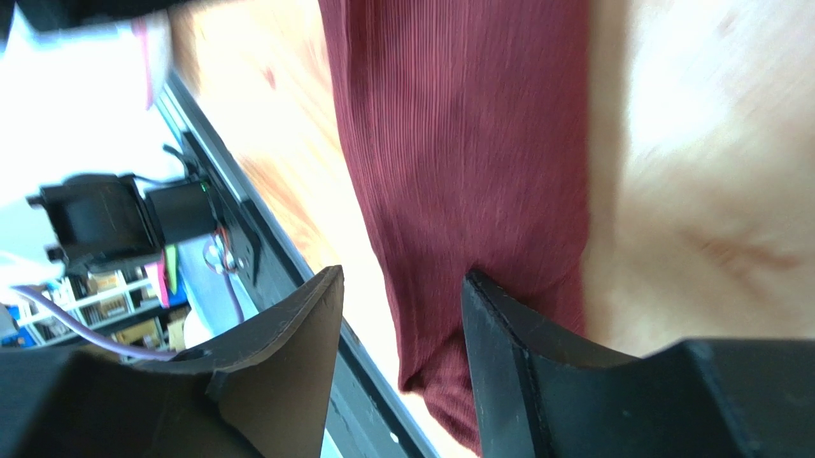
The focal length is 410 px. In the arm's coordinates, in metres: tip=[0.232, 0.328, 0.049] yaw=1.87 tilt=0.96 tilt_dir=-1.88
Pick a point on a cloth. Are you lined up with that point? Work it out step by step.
Cloth: at (460, 72)
Going straight down, the gripper lands at: (403, 273)
Offset right in the image ≈ 0.015 m
Offset up in the image ≈ 0.069 m
Image right, in the arm's axes = (cos(yaw), sin(yaw)) = (cos(1.87), sin(1.87)) = (-0.295, 0.956)
Image up, in the arm's axes = (-sin(yaw), cos(yaw)) = (-0.956, -0.295)
Move = offset right × image right + offset up × image up = 0.015 × (-0.295, 0.956) + 0.069 × (-0.956, -0.295) = (-0.070, -0.006) m
New position = tip + move = (0.232, 0.328) + (-0.070, -0.006) = (0.162, 0.322) m
Length of the move = √((-0.070)² + (-0.006)²) = 0.070 m
Lined up (within 0.02 m)? 0.070 ≥ 0.02, so no
